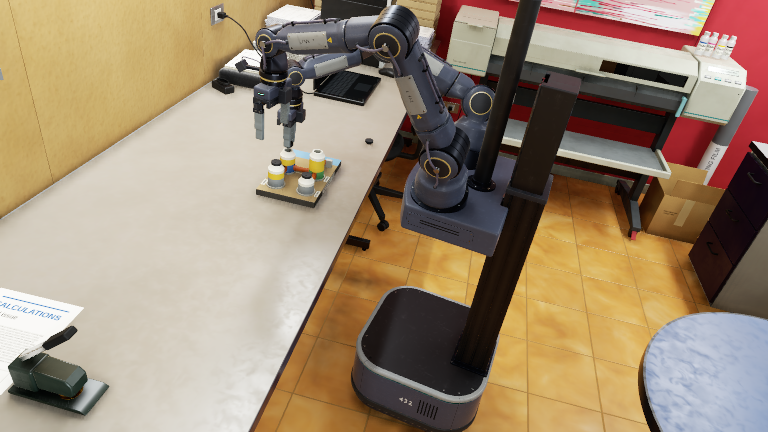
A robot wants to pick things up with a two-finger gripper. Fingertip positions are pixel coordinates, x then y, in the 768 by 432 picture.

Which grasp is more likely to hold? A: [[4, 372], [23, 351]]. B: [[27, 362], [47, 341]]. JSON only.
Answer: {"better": "B", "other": "slips"}

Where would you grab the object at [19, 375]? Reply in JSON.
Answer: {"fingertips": [[30, 336], [85, 338]]}

